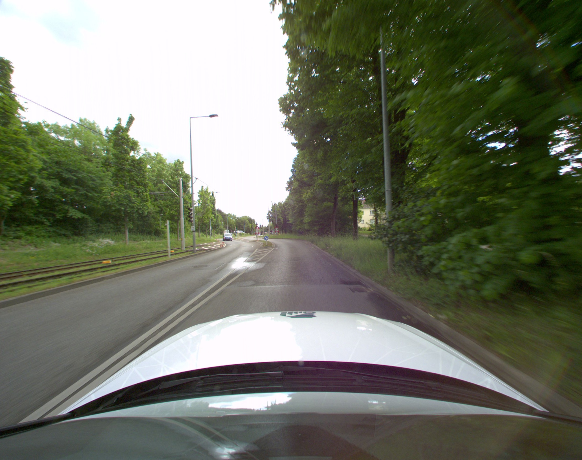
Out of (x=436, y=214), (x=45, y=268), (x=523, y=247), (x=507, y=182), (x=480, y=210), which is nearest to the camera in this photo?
(x=523, y=247)

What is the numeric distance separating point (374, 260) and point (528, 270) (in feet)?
14.7

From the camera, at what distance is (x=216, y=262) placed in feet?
35.9

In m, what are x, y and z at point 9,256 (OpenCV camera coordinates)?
(-16.49, 1.56, 12.55)

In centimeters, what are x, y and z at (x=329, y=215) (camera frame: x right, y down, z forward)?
(386, -152, 2455)

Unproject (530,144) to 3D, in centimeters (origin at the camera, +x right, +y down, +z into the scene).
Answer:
(377, -132, 348)

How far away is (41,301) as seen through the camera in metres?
4.89

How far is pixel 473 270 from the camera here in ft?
11.7

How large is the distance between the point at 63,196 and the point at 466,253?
28.4 metres

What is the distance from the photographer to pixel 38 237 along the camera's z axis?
1839 centimetres

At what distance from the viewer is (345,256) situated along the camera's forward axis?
30.8 feet

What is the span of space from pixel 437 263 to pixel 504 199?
4.92 ft

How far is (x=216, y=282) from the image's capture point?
6521 mm

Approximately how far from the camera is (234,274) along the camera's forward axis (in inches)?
299

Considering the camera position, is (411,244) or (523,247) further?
(411,244)

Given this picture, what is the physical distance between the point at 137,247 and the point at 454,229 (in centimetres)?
2595

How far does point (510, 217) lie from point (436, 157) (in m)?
1.54

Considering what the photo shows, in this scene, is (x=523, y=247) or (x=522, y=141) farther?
(x=522, y=141)

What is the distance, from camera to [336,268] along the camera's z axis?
26.7ft

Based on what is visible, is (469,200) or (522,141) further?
(469,200)

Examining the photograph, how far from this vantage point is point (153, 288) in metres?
5.93

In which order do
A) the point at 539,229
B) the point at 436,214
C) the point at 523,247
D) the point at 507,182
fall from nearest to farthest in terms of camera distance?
the point at 523,247 → the point at 539,229 → the point at 507,182 → the point at 436,214

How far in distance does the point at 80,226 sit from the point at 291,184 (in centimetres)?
2741
